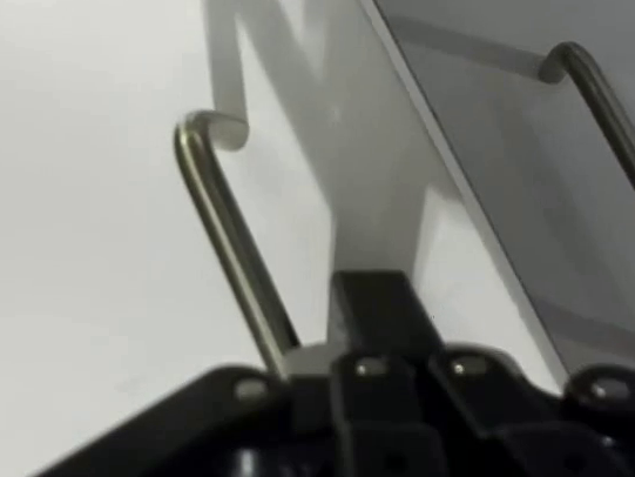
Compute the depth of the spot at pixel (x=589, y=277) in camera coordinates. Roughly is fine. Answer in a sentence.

The depth is 27 cm.

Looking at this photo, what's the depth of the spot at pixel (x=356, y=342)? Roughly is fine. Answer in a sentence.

It's roughly 14 cm from the lens.

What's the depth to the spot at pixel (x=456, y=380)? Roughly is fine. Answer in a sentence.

I'd say 13 cm.

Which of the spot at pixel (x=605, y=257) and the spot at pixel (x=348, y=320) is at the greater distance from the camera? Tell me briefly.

Looks like the spot at pixel (x=605, y=257).

